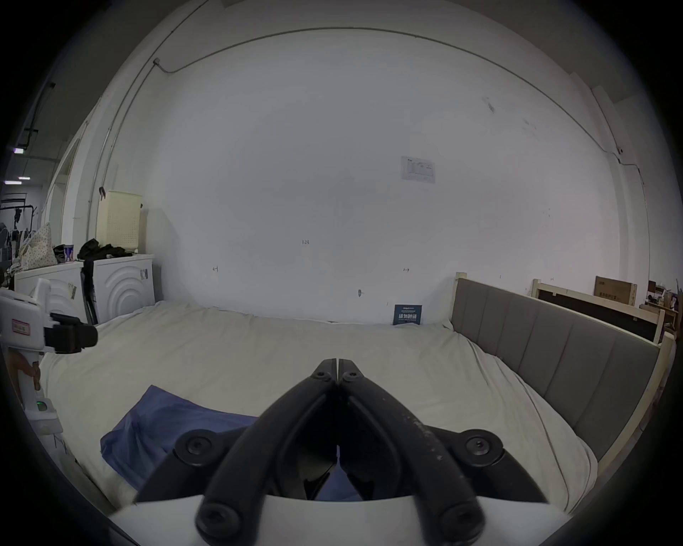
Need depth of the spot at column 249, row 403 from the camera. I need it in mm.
441 mm
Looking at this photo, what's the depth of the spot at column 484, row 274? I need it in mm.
1167 mm
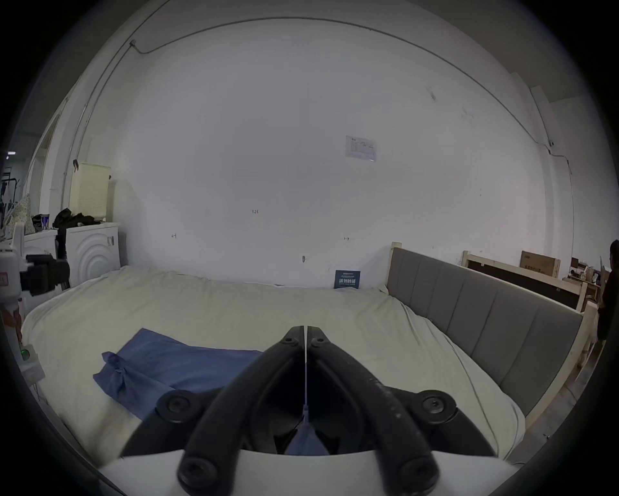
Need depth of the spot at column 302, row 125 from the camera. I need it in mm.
1075 mm
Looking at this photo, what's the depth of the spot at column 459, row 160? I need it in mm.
1180 mm
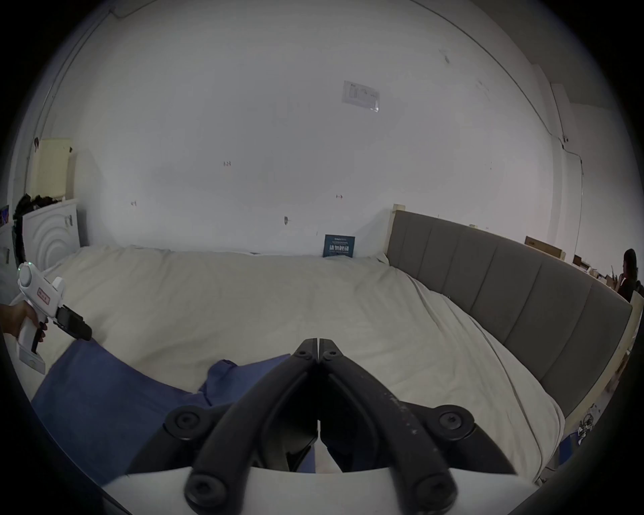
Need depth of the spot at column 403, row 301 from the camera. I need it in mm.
602 mm
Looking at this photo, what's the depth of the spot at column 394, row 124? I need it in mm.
916 mm
